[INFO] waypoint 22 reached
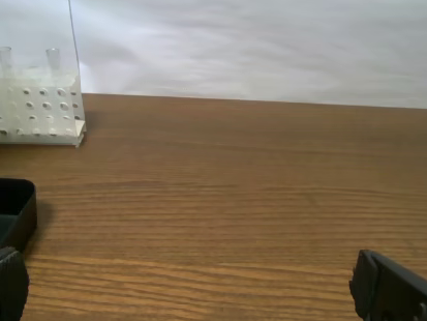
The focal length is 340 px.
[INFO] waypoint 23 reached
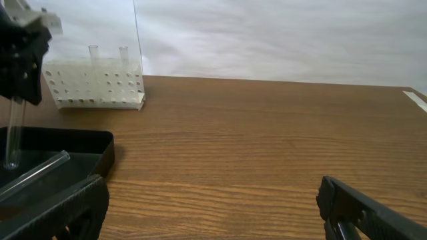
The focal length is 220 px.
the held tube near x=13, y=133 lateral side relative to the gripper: left
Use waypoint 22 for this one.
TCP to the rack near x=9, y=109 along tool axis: 34 cm
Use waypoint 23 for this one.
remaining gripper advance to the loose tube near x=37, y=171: 16 cm
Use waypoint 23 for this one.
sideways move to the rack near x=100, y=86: left: 23 cm
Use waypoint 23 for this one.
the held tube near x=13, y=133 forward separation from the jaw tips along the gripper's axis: 18 cm
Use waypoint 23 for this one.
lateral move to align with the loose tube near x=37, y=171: left: 25 cm
